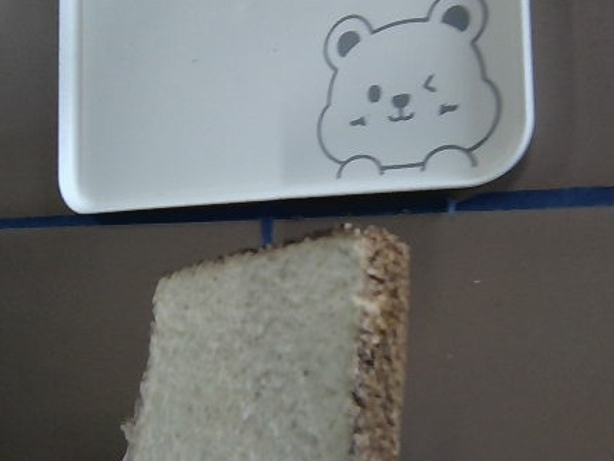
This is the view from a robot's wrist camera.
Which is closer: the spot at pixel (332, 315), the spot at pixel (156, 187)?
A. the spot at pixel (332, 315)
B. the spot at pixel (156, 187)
A
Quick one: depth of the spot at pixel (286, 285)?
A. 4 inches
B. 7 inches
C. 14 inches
B
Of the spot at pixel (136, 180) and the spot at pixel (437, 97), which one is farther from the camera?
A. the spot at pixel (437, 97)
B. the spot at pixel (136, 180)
B
